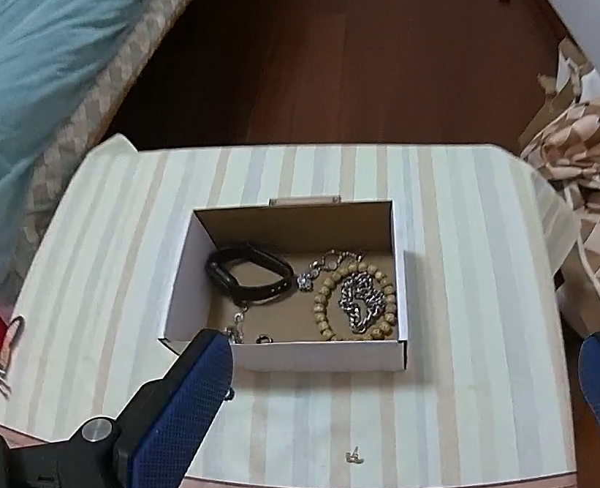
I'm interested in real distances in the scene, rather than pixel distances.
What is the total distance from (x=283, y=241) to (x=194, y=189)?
15.1cm

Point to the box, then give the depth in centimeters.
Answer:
[291, 354], 31.6 centimeters

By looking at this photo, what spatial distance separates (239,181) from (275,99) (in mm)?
864

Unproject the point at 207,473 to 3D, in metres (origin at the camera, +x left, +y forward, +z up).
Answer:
(0.083, 0.328, -0.183)

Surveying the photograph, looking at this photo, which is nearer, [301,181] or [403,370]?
[403,370]

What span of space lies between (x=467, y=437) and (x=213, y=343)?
271mm

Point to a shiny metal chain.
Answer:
[361, 298]

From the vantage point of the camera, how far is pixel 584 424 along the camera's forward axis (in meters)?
0.633

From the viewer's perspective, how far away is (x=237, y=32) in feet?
5.083

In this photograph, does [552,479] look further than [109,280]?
No

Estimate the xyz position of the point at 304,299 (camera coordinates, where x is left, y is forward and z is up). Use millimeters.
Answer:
(-3, 395, -48)

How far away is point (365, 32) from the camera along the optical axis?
1407 mm

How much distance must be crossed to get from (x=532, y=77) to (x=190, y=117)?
3.413 ft

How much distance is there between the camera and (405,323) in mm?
292

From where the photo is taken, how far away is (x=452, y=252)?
1.284 feet

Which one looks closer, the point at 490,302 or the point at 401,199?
the point at 490,302

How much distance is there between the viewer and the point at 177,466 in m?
0.085

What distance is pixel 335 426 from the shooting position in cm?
33.1

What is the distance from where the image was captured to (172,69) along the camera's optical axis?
1.483m
